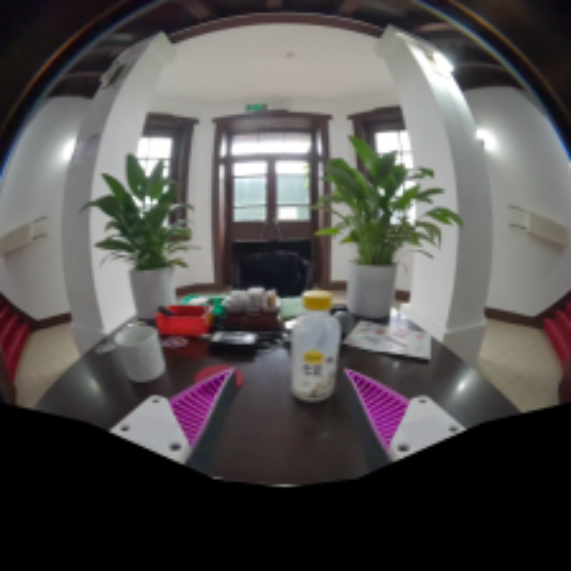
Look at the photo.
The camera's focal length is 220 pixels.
[request] Quick one: how much further out is the spot at pixel x=138, y=347 than the dark table at x=268, y=434?
[reply] Approximately 6.8 cm.
[request] Any idea how far the white mug at x=141, y=353 is from the dark table at x=268, y=434?
[reply] It comes to 26.2 cm.
[request] which of the white mug at x=141, y=353 and the spot at pixel x=330, y=455 does the camera see from farther away
[reply] Farther: the white mug at x=141, y=353
[request] closer to camera: the spot at pixel x=215, y=286 or the spot at pixel x=266, y=414?
[reply] Closer: the spot at pixel x=266, y=414
